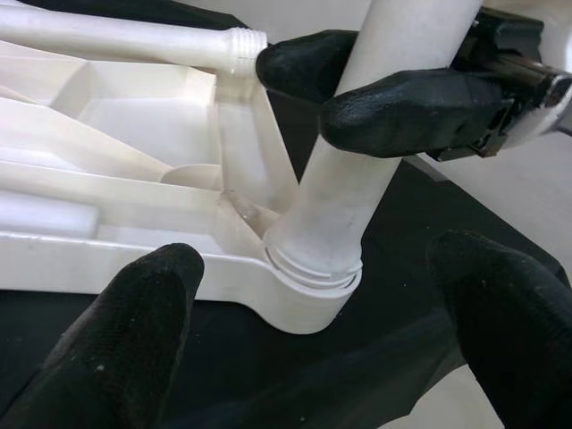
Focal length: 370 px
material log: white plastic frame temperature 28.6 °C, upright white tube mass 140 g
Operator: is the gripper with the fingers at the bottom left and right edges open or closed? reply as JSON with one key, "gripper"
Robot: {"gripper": "open"}
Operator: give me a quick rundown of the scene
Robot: A white plastic frame with ribbed compartments lies on a black surface, with a white tube standing in its near corner. Another white tube with a threaded end lies along the top left. Black fingers show at the bottom edges, and another black-fingered gripper is at the upright tube.
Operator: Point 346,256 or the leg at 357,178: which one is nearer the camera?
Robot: The leg at 357,178, I think.
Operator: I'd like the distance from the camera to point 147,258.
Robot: Its depth is about 82 millimetres.
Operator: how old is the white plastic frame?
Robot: Can't tell its age from the photo.
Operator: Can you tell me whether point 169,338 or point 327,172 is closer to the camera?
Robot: The nearer one is point 169,338.
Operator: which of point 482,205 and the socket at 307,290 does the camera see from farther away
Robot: That would be point 482,205.
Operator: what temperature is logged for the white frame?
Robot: The white frame is logged at 28.6 °C.
